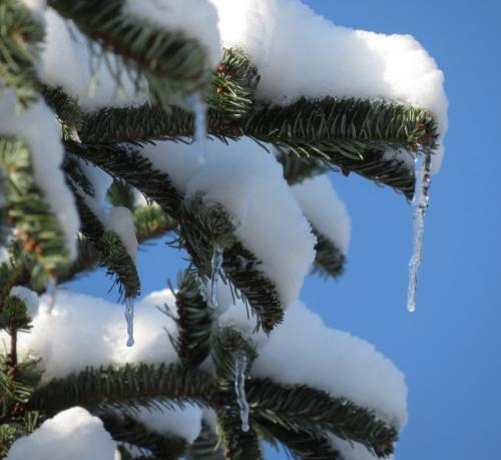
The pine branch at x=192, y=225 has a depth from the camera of 0.908 metres.
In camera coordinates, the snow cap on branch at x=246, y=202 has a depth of 0.919 metres.
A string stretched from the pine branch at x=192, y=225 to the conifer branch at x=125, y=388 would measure 0.189 metres.
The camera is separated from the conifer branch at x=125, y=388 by 1.015 metres.
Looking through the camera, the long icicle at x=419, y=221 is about 0.910 metres away.
